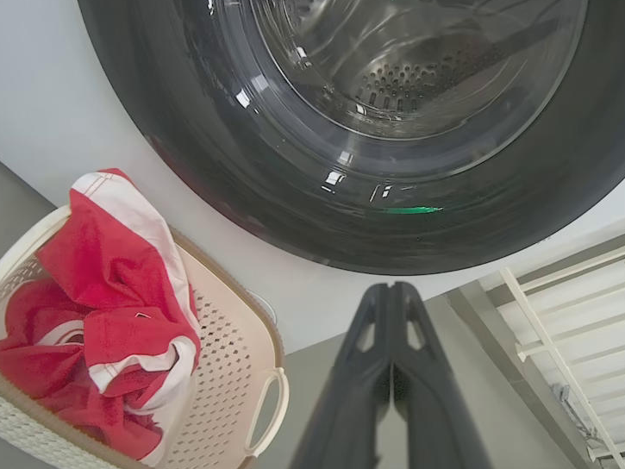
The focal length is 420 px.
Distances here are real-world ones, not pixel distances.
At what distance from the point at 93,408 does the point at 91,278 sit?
151 mm

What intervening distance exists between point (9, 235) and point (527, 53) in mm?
580

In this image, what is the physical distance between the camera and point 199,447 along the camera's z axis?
512mm

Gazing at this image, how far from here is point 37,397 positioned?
0.420 metres

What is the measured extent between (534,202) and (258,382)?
400 mm

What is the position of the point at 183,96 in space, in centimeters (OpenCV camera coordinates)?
(-11.3, -12.2, 40.7)

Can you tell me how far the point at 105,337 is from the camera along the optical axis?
0.414 metres

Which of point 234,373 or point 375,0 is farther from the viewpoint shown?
point 234,373

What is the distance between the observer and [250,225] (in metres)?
0.468

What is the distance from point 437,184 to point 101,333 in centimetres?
35.0

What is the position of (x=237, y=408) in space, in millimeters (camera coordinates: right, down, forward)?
(-91, 218, 536)

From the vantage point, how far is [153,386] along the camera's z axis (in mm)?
386

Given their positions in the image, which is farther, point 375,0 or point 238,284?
point 238,284

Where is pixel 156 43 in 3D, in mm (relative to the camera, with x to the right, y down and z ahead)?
(-128, -159, 385)

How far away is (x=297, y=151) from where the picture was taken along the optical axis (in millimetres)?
445

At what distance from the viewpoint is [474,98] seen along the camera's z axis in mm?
396

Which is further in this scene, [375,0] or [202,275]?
[202,275]

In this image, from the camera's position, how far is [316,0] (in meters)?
0.407

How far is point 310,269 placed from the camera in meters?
0.546

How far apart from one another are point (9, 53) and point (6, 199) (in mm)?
175

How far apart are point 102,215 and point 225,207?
0.118 meters
